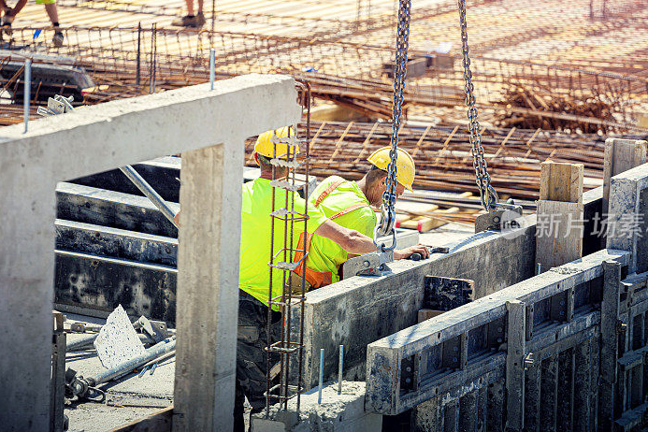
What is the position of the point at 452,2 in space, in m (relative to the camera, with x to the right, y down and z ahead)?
(2.80, -4.67, 49.88)

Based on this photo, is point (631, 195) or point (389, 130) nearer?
point (631, 195)

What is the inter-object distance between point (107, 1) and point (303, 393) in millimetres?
25318

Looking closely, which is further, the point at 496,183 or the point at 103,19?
the point at 103,19

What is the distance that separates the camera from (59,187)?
812 inches

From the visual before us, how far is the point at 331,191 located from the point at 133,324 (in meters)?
3.08

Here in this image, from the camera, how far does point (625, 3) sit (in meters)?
51.5

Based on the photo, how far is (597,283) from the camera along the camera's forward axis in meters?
16.3

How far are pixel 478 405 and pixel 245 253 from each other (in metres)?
1.75

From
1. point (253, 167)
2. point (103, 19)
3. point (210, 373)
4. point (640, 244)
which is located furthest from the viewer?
point (103, 19)

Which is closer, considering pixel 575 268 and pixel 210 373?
pixel 210 373

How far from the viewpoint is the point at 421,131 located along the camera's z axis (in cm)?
2908

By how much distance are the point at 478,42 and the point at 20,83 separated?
46.0 ft

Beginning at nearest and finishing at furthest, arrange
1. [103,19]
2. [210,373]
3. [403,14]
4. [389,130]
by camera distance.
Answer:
[210,373] → [403,14] → [389,130] → [103,19]

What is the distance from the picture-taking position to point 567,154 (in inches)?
1034

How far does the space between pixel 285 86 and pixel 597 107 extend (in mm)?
19101

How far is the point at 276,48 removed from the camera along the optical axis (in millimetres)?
36202

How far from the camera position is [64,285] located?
18976mm

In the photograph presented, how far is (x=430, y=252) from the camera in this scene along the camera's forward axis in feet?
52.3

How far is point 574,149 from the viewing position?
88.9 ft

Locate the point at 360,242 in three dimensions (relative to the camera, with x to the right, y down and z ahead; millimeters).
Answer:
(233, 170, 14553)

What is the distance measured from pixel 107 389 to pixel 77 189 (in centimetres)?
469

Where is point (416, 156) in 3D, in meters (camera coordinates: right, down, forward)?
(1.09, -0.70, 26.89)
